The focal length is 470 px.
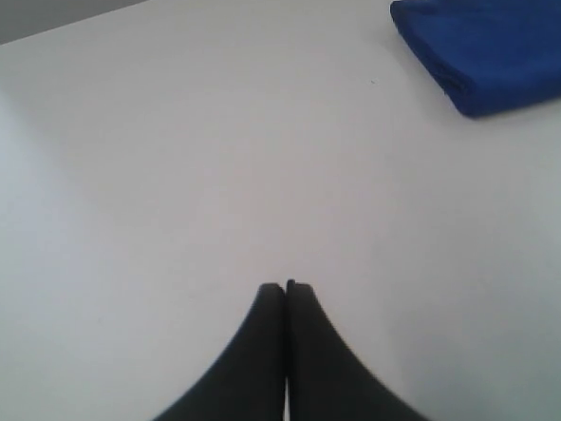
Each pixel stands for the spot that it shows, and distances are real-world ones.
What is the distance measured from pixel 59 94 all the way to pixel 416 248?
0.438 m

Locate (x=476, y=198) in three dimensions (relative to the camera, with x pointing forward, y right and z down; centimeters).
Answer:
(29.0, 12.0, -0.8)

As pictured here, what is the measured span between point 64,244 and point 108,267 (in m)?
0.052

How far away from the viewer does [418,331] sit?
0.788ft

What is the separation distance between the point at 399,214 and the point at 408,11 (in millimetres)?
229

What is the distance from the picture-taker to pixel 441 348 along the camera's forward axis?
231 millimetres

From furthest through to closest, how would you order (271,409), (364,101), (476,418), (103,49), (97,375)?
(103,49), (364,101), (97,375), (476,418), (271,409)

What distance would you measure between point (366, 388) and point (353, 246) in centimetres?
21.4

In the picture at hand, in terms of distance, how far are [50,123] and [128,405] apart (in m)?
0.341

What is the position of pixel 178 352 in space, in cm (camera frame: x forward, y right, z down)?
(26.2, -5.6, 7.8)

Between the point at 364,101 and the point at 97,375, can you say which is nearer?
the point at 97,375

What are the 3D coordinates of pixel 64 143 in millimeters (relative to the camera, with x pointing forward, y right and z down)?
(447, -207, -65)

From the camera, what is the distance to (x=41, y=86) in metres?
0.548

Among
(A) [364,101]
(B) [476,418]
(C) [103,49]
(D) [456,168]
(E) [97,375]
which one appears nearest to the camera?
(B) [476,418]

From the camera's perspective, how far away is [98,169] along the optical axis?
0.404m

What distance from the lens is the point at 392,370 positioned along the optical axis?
229 millimetres

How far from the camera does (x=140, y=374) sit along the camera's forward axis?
25.8 centimetres

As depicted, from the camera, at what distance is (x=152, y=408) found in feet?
0.798

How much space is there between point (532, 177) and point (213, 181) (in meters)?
0.218

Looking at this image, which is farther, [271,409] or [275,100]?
[275,100]

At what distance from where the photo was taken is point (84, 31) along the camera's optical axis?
2.089 ft

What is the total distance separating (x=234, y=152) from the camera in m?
0.377

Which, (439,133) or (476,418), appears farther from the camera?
(439,133)
